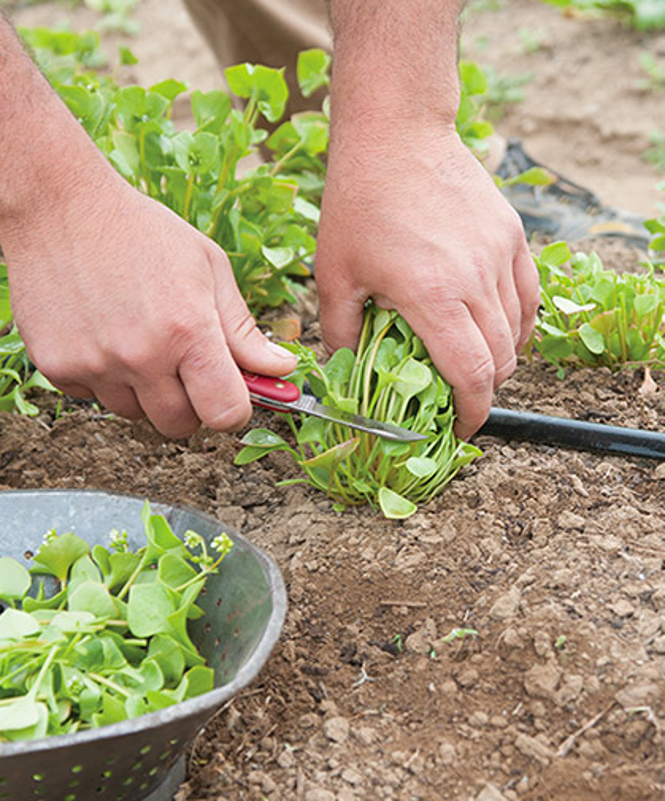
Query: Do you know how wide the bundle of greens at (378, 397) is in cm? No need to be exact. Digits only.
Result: 12
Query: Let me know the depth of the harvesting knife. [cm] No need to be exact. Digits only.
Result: 92
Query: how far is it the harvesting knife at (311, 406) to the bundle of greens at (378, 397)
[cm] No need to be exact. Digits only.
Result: 5
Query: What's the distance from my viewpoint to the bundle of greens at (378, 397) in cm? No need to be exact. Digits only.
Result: 94
